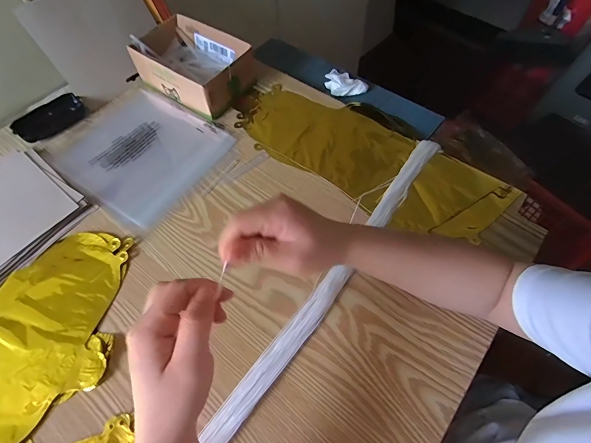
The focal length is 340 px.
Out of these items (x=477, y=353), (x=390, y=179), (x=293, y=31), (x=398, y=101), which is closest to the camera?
(x=477, y=353)

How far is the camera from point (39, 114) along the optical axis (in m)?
0.573

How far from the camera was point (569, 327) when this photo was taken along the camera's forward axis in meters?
0.278

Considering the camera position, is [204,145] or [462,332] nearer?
[462,332]

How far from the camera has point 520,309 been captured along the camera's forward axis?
316mm

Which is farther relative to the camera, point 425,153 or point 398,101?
point 398,101

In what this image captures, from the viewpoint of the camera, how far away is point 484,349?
0.384 meters

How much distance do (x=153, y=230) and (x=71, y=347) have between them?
0.550 ft

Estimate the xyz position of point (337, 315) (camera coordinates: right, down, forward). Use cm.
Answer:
(5.0, 11.4, 40.9)

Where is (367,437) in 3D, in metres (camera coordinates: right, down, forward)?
(0.074, 0.220, 0.345)

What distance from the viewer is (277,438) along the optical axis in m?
0.346

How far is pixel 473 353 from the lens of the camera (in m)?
0.383

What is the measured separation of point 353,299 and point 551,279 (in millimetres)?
200

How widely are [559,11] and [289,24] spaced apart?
155.9 centimetres

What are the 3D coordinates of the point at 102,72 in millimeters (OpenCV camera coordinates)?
(-345, -265, 602)

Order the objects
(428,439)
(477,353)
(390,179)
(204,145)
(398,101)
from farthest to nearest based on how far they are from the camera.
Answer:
(398,101) > (204,145) > (390,179) > (477,353) > (428,439)

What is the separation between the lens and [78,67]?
0.577 m

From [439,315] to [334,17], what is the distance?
1.331 meters

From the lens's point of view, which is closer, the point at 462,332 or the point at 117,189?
the point at 462,332

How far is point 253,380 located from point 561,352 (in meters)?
0.292

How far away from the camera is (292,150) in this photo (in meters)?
0.541

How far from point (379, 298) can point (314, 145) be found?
26.2 centimetres

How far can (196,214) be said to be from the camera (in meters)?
0.488
